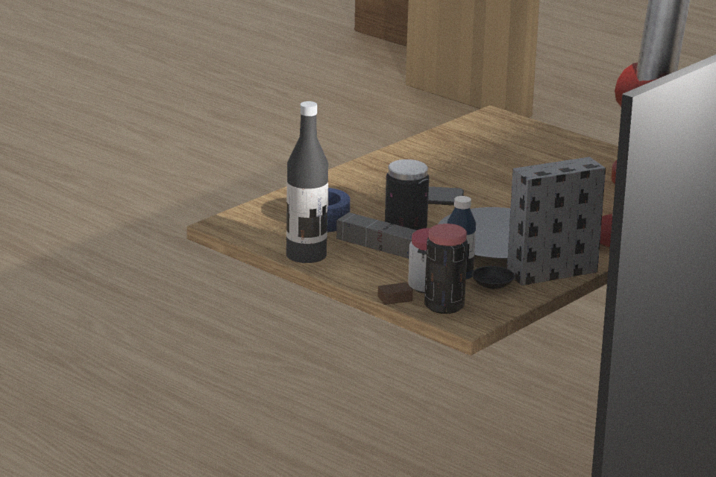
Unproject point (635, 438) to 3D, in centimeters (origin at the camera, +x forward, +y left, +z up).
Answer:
(353.8, -46.9, -33.9)

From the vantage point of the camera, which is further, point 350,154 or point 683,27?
point 350,154

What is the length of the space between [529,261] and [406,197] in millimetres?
303

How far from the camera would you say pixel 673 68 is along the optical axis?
4159mm

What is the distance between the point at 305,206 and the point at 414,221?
0.853 feet

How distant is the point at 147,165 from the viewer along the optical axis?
6.280 meters

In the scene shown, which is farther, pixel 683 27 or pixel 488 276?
pixel 683 27

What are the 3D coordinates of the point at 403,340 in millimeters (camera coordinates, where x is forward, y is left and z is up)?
(5255, -114, -258)

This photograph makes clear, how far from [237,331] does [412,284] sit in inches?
61.40

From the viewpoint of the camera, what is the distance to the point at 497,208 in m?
4.083

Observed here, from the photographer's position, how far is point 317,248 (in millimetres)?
3880

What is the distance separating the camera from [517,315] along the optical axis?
12.157 ft

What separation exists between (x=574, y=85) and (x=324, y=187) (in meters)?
3.302

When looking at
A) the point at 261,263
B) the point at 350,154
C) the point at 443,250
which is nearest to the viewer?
the point at 443,250

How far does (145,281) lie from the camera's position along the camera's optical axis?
5537 mm

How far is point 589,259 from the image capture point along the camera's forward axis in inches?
151.98

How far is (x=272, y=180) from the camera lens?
20.316 feet
